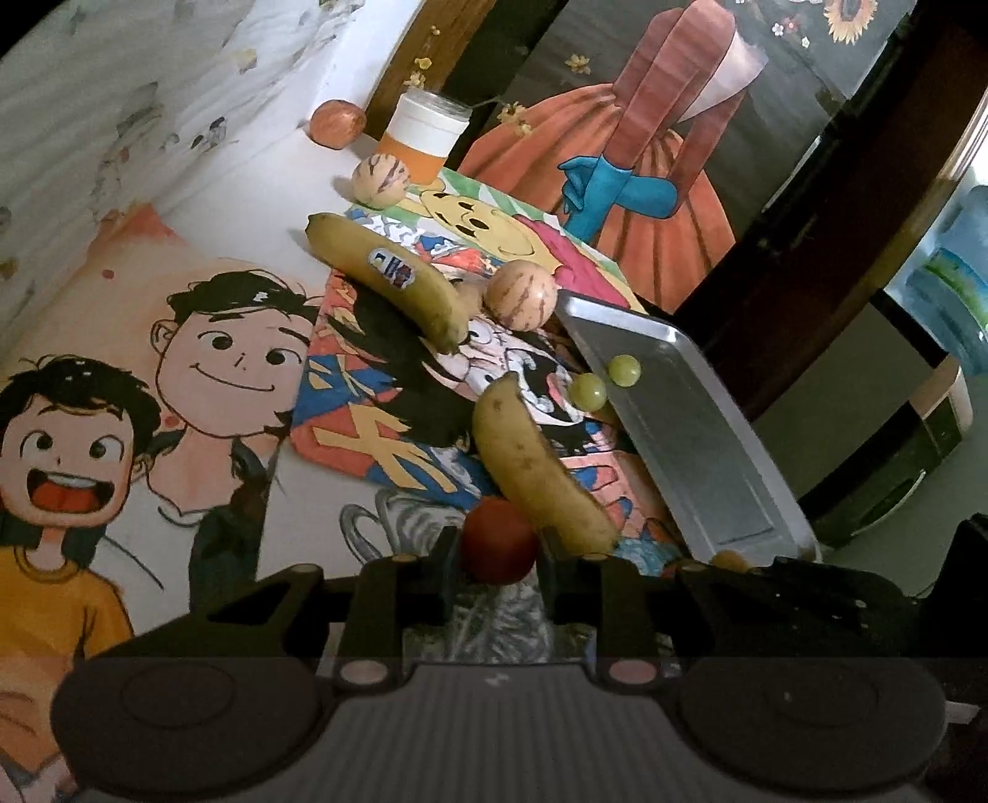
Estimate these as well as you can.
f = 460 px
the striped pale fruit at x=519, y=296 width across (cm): 5.0
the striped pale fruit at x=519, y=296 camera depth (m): 0.310
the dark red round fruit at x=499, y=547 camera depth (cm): 13.9
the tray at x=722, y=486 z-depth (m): 0.338
